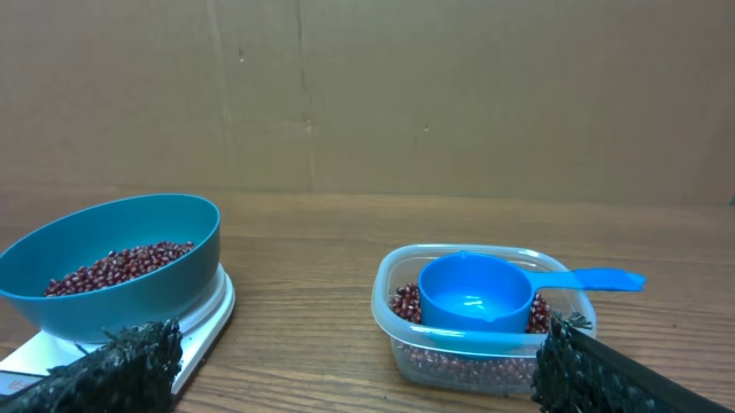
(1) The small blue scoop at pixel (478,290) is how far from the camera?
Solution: It's 32.6cm away.
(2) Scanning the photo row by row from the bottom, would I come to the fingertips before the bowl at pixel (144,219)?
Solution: Yes.
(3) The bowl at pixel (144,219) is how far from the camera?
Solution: It's 39.3cm away.
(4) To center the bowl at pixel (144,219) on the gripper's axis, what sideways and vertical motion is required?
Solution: The gripper should go 23.6cm to the left and 10.6cm down.
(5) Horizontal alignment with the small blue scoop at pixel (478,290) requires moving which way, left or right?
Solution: The small blue scoop at pixel (478,290)? right.
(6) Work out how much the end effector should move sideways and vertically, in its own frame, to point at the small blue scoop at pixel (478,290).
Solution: You'd move 9.8cm to the right and 13.2cm down.
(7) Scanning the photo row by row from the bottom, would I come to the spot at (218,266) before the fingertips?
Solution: No.
